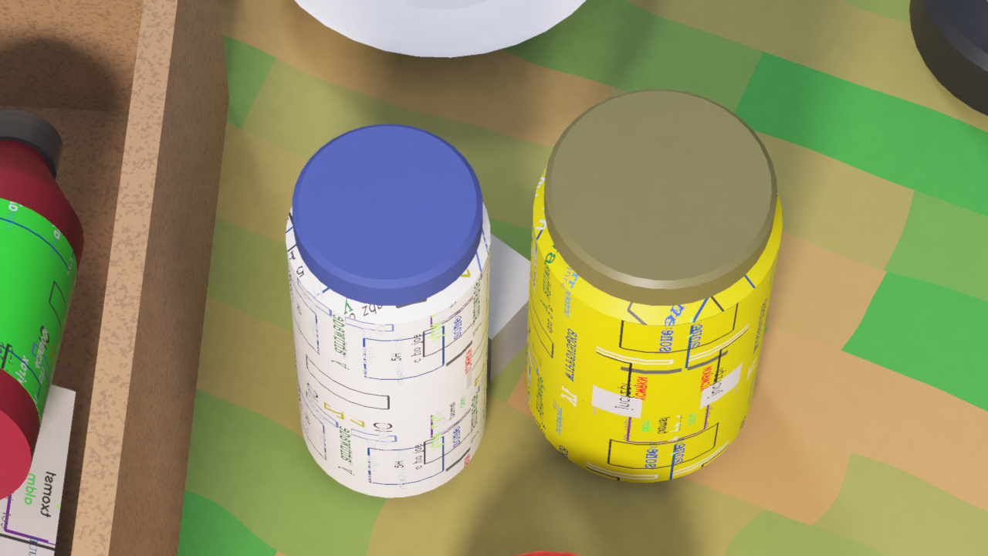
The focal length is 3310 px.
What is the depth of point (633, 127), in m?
1.06
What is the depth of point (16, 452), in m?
1.03
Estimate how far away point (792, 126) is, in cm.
122.6
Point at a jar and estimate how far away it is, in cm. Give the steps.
Location: (650, 284)
Edges: (530, 265), (768, 305)
Apparent span = √((768 - 530)² + (305 - 265)²) = 241 px
Real span ≈ 7.9 cm
Depth = focal length × real span / apparent span = 3310 × 7.9 / 241 = 108.5 cm
